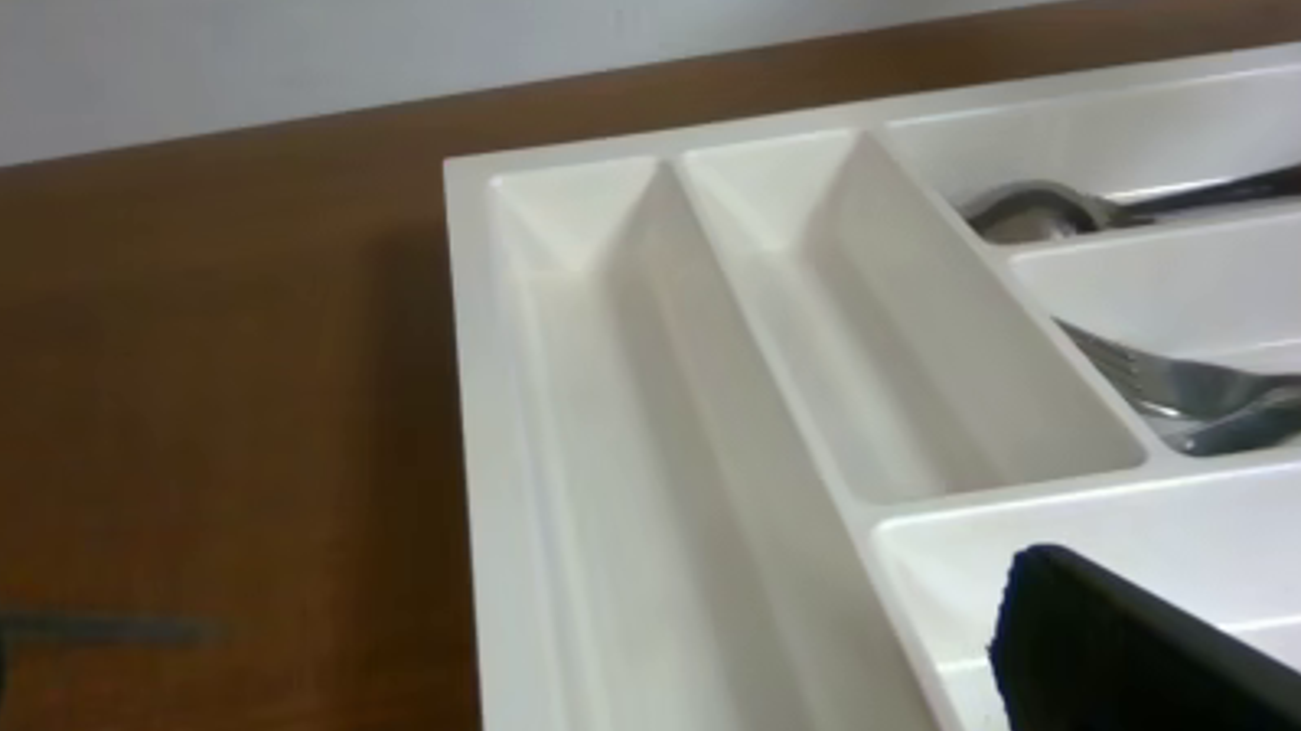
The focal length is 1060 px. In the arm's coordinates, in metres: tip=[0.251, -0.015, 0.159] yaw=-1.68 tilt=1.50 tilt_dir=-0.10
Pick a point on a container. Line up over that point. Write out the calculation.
Container: at (585, 396)
Going straight down, the gripper lands: below the picture
Gap right in the picture ≈ 0.011 m
Gap up in the picture ≈ 0.230 m
Picture right, in the arm's axes = (cos(yaw), sin(yaw)) = (cos(-1.68), sin(-1.68)) = (-0.109, -0.994)
Picture up, in the arm's axes = (-sin(yaw), cos(yaw)) = (0.994, -0.109)
Move = gap right * picture right + gap up * picture up = 0.011 * (-0.109, -0.994) + 0.230 * (0.994, -0.109) = (0.227, -0.036) m
New position = tip + move = (0.251, -0.015) + (0.227, -0.036) = (0.478, -0.051) m
Distance to move = sqrt(0.227^2 + (-0.036)^2) = 0.230 m
Lined up before moving (within 0.02 m)? 0.230 >= 0.02, so no
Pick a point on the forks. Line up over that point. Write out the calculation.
Forks: at (1286, 393)
Going straight down, the gripper lands: below the picture
Gap right in the picture ≈ 0.232 m
Gap up in the picture ≈ 0.195 m
Picture right, in the arm's axes = (cos(yaw), sin(yaw)) = (cos(-1.68), sin(-1.68)) = (-0.109, -0.994)
Picture up, in the arm's axes = (-sin(yaw), cos(yaw)) = (0.994, -0.109)
Move = gap right * picture right + gap up * picture up = 0.232 * (-0.109, -0.994) + 0.195 * (0.994, -0.109) = (0.169, -0.252) m
New position = tip + move = (0.251, -0.015) + (0.169, -0.252) = (0.420, -0.267) m
Distance to move = sqrt(0.169^2 + (-0.252)^2) = 0.303 m
Lined up before moving (within 0.02 m)? 0.303 >= 0.02, so no
